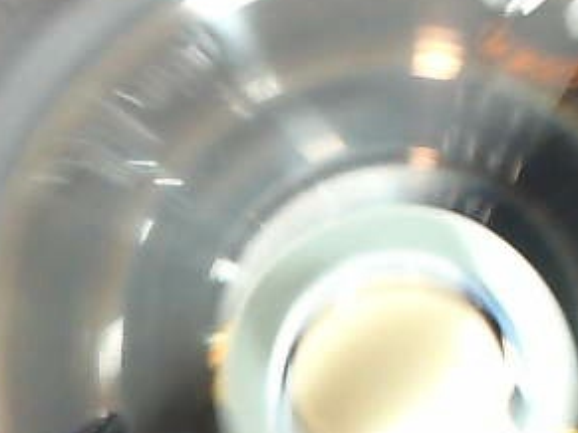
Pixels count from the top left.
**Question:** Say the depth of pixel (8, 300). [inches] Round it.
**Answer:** 10 inches

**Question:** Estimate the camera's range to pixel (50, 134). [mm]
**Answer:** 238 millimeters

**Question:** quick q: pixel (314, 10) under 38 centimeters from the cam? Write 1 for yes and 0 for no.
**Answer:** 1

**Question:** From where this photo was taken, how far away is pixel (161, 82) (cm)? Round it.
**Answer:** 25 centimeters

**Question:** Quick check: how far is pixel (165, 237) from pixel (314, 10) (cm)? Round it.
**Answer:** 9 centimeters

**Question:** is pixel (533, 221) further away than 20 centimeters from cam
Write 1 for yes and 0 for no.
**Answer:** 1

